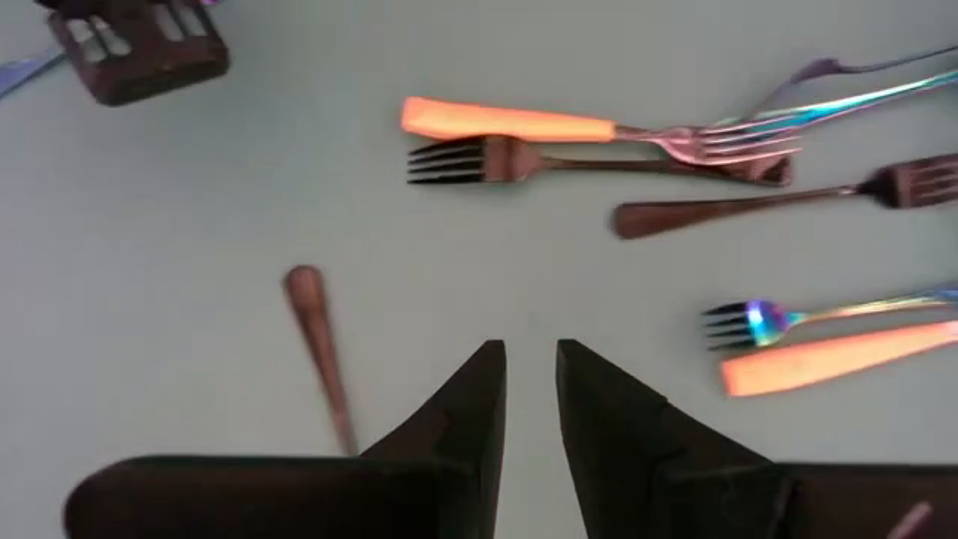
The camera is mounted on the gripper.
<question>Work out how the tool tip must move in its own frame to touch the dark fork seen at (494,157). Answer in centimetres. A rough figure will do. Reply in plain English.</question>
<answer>The fingertips will meet the dark fork seen at (494,157) after a gripper-frame move of 1 centimetre left, 3 centimetres up and 16 centimetres forward.</answer>
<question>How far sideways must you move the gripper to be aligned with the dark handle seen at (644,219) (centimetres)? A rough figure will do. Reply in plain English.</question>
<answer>With respect to the gripper tips, the lateral displacement of the dark handle seen at (644,219) is 7 centimetres right.</answer>
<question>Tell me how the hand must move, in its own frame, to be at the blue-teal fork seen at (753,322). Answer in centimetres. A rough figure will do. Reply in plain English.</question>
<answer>Using the gripper's own axes, the move from the fingertips to the blue-teal fork seen at (753,322) is 12 centimetres right, 5 centimetres down and 12 centimetres forward.</answer>
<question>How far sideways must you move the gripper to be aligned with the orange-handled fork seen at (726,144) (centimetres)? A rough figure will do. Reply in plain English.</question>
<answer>With respect to the gripper tips, the lateral displacement of the orange-handled fork seen at (726,144) is 12 centimetres right.</answer>
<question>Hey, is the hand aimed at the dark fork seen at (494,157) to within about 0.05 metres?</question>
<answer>Yes</answer>
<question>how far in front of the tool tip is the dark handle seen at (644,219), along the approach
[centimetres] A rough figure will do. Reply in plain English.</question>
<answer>In the pointing direction, the distance still to close between the jaws and the dark handle seen at (644,219) is 15 centimetres.</answer>
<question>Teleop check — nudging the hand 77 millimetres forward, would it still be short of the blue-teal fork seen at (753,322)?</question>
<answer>Yes</answer>
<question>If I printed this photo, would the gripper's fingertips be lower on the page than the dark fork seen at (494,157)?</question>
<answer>Yes.</answer>
